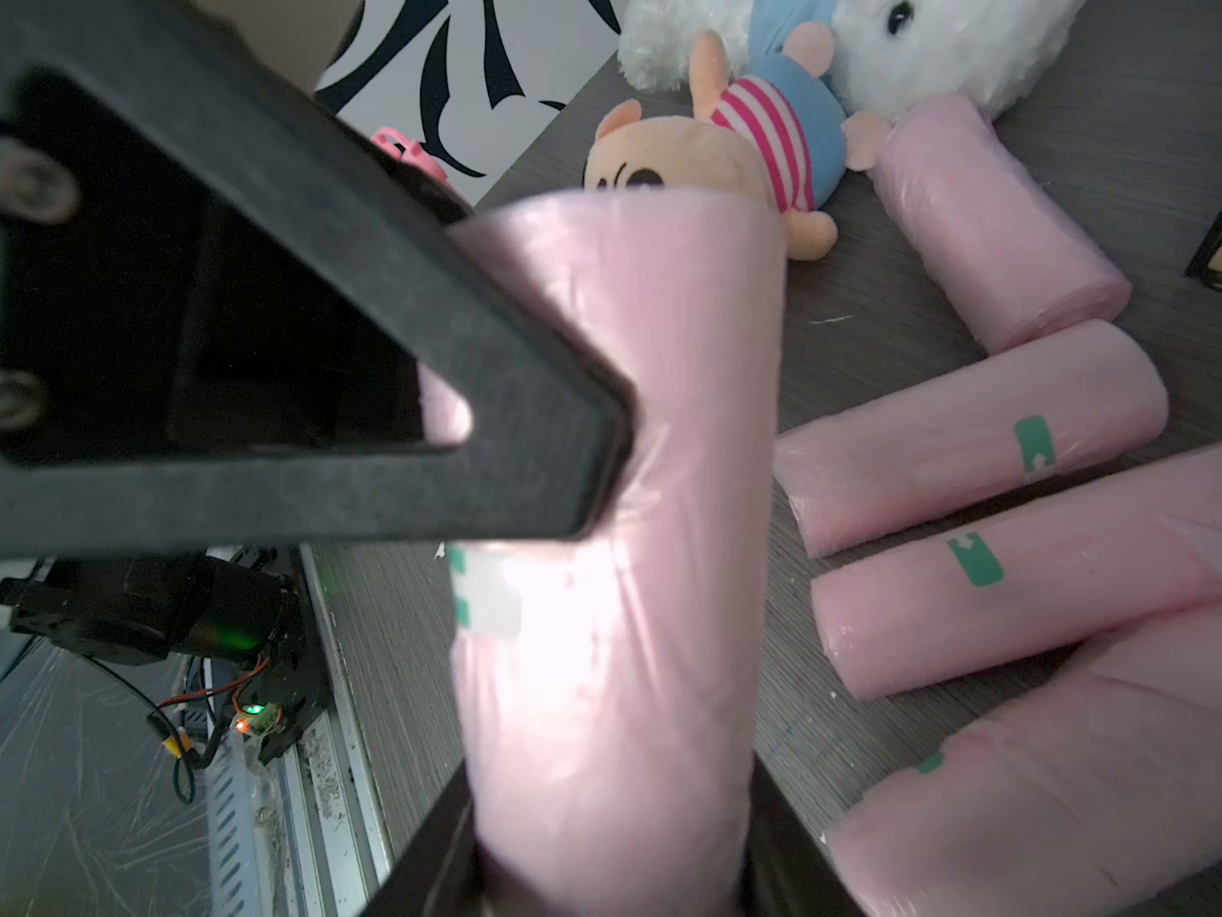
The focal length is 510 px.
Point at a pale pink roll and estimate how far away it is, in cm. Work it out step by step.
Position in the image: (1049, 409)
Edge pixels: (949, 374), (993, 495)
Span in the image = √((993 - 949)² + (495 - 374)²) = 129 px
True span ≈ 4.8 cm
Distance = focal length · true span / span in the image = 510 · 4.8 / 129 = 19.0 cm
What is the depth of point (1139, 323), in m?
0.223
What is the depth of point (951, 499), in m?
0.201
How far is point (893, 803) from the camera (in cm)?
16.9
